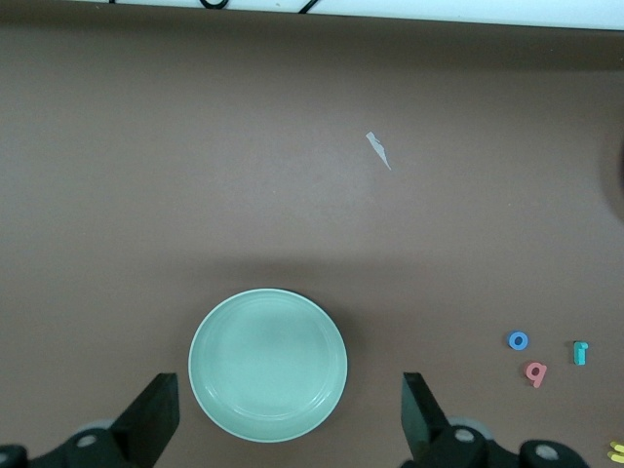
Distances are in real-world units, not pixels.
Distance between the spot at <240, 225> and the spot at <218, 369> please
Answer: about 7.4 in
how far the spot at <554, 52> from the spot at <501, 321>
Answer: about 13.9 in
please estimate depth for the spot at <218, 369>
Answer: about 19.3 in
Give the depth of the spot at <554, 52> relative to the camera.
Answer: about 18.8 in
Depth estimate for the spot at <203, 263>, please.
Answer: about 19.2 in
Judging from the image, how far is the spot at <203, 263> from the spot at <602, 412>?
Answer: about 22.4 in
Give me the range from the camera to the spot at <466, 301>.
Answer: about 19.5 in
